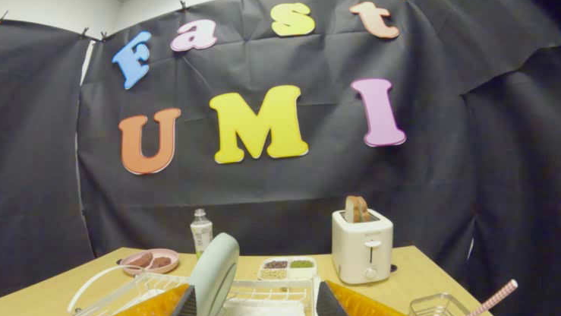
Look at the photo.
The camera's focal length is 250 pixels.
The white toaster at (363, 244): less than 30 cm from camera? No
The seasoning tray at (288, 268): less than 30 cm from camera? No
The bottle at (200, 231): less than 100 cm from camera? Yes
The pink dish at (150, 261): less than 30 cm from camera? No
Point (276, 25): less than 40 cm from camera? No
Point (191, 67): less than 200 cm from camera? Yes
